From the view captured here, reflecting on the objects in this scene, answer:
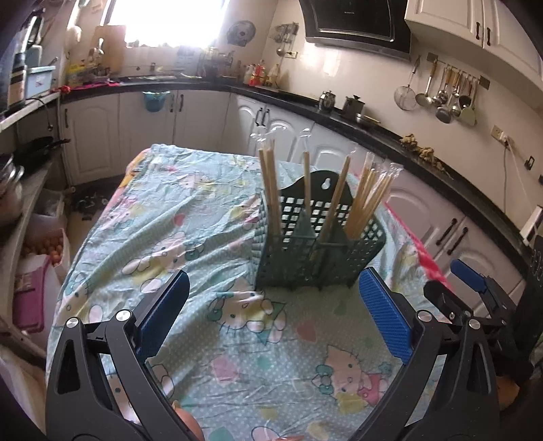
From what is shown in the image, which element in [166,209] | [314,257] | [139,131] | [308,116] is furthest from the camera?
[139,131]

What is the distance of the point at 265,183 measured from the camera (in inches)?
9.35

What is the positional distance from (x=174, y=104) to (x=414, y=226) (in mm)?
1535

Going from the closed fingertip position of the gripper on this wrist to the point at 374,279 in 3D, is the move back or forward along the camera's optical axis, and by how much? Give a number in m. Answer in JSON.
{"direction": "back", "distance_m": 0.035}

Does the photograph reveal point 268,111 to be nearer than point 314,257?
No

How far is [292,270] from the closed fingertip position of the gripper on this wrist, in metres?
0.16

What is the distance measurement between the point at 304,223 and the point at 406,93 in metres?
1.26

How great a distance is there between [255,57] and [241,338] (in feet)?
7.63

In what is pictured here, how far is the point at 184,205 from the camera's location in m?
0.39

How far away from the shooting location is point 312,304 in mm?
288

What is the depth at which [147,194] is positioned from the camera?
15.50 inches

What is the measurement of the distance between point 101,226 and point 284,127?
102.1 centimetres

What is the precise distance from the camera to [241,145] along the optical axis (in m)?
1.44

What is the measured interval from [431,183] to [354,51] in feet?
3.99

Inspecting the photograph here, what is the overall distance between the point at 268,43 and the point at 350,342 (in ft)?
7.95

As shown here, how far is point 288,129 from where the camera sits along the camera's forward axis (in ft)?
3.51

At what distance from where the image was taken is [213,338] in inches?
8.34

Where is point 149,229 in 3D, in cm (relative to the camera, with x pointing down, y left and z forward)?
(2.2, 20.4, 30.9)

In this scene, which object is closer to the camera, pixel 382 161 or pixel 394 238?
pixel 394 238

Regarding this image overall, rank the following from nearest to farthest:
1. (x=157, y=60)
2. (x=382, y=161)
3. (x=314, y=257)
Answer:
(x=314, y=257) → (x=382, y=161) → (x=157, y=60)

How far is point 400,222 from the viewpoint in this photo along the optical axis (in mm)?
571

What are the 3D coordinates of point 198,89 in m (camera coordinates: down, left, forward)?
(-0.889, 0.511, 1.204)

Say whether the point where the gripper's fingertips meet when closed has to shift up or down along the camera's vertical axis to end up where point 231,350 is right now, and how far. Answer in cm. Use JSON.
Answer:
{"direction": "down", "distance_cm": 12.4}

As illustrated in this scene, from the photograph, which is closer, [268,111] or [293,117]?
[293,117]

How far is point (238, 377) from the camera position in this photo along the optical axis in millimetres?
182

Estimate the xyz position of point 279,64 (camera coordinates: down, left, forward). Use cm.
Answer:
(-144.1, -8.2, 161.7)

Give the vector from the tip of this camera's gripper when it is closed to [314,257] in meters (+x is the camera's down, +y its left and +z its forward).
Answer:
(0.019, -0.057, 0.137)
